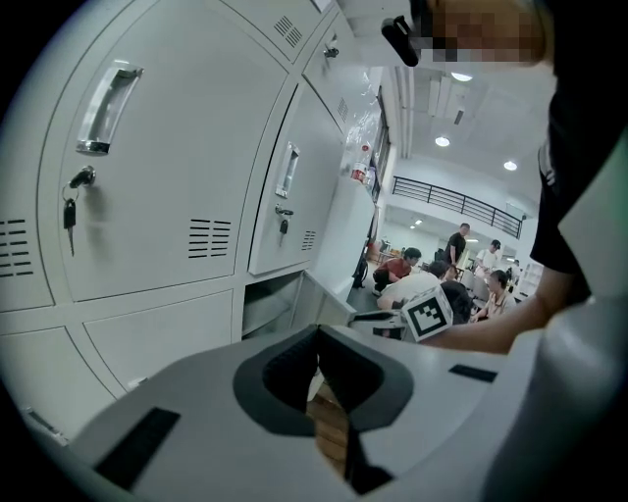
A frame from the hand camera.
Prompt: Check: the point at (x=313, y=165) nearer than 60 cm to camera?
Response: yes

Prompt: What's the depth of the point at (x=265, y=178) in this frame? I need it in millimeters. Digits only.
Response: 257

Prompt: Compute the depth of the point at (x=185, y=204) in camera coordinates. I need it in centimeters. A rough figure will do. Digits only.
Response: 16

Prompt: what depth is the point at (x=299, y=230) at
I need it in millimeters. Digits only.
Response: 392

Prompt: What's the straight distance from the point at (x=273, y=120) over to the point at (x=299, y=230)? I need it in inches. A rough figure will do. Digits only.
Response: 10

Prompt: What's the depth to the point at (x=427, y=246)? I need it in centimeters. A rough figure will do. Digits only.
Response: 477

